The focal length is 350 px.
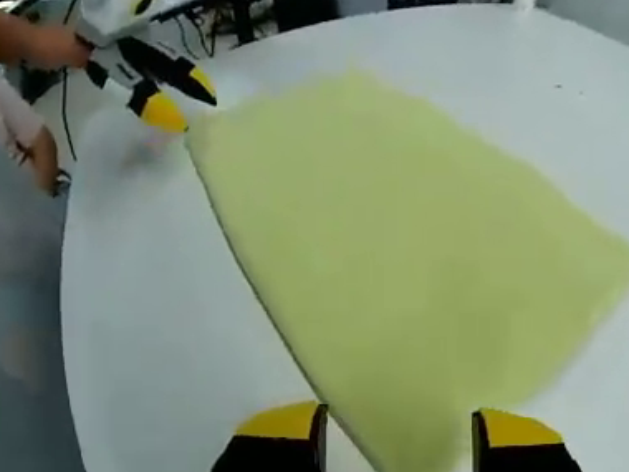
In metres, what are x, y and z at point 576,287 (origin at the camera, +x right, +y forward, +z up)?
(0.149, 0.159, -0.029)

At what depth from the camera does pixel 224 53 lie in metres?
0.577

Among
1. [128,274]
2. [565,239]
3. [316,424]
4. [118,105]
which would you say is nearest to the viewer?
[316,424]

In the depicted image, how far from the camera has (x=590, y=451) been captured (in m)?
0.104

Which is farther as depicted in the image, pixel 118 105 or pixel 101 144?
pixel 118 105

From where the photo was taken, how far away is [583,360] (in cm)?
13.6

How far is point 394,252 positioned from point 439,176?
3.14 inches

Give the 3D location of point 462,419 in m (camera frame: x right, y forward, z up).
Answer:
(0.063, 0.132, -0.084)

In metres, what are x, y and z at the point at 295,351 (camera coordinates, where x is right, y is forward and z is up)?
(-0.011, 0.175, -0.059)

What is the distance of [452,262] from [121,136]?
0.436 meters

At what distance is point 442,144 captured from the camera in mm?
272

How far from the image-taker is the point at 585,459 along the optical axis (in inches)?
4.03

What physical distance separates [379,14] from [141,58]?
570 mm

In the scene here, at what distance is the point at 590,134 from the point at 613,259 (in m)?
0.181

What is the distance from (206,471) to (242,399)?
4.4 cm

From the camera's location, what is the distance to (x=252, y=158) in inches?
11.84

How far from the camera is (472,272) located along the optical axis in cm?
18.5

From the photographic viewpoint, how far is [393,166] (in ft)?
0.854

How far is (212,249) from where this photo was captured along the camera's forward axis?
0.236 metres

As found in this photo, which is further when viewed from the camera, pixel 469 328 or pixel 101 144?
pixel 101 144

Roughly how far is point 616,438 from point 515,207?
6.43 inches

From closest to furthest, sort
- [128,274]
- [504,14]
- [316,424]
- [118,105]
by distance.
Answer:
[316,424], [128,274], [118,105], [504,14]

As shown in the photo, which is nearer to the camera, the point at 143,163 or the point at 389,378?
the point at 389,378
